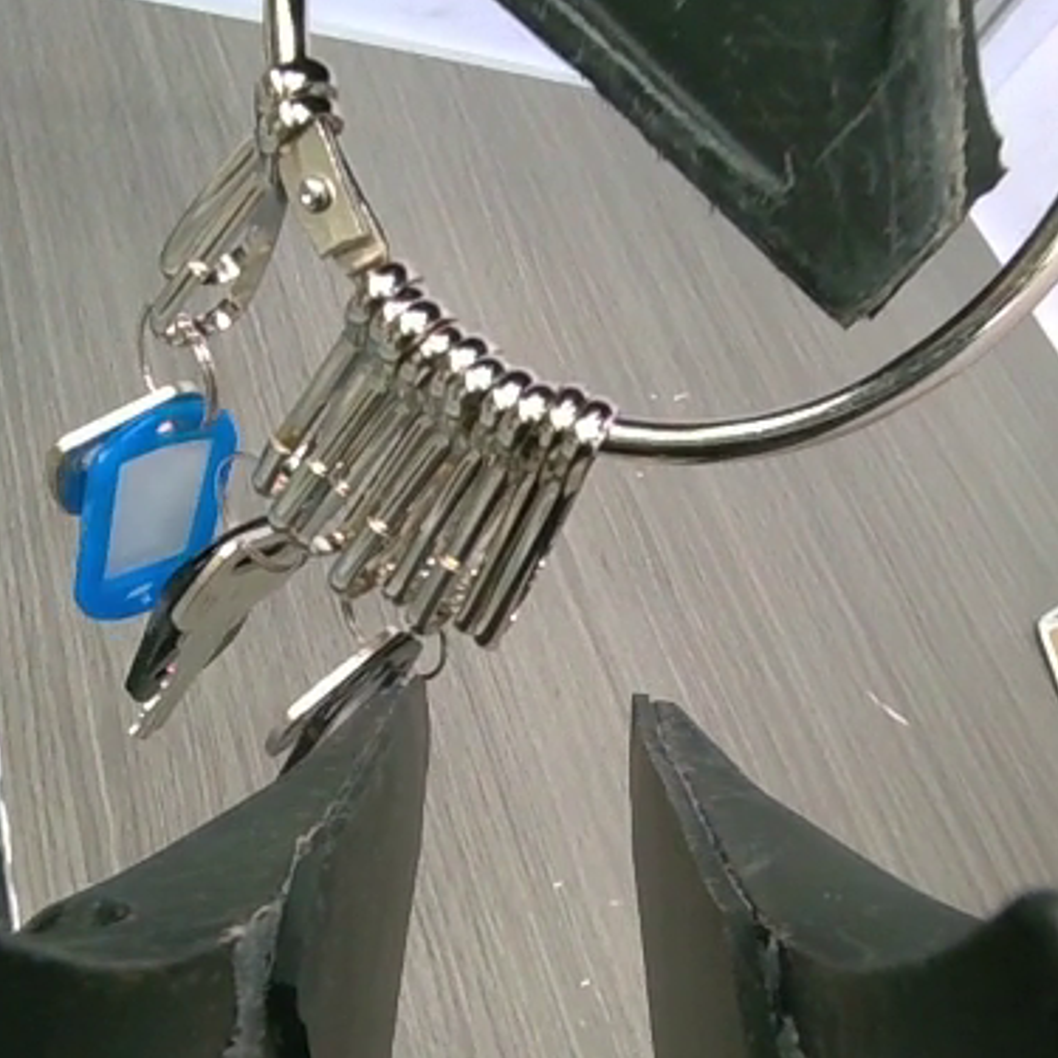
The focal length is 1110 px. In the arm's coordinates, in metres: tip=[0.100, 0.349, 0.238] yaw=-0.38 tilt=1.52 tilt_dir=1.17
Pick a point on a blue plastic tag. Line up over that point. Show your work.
Blue plastic tag: pixel (148, 489)
Going straight down, the gripper lands at: (522, 721)
Gap right in the picture ≈ -0.055 m
Gap up in the picture ≈ 0.021 m
Picture right, in the arm's axes = (cos(yaw), sin(yaw)) = (cos(-0.38), sin(-0.38)) = (0.929, -0.371)
Picture up, in the arm's axes = (-sin(yaw), cos(yaw)) = (0.371, 0.929)
Move = gap right * picture right + gap up * picture up = -0.055 * (0.929, -0.371) + 0.021 * (0.371, 0.929) = (-0.043, 0.040) m
Goal = tip + move = (0.100, 0.349) + (-0.043, 0.040) = (0.057, 0.389) m
Distance to move = sqrt((-0.043)^2 + 0.040^2) = 0.059 m
Lined up already (within 0.02 m)? 0.059 >= 0.02, so no
